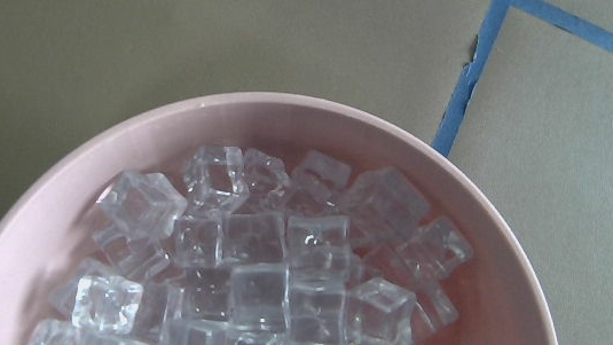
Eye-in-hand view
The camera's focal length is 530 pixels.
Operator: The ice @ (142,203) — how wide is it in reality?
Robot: About 3.0 centimeters.
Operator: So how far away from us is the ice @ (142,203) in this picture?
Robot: About 21.1 centimeters.
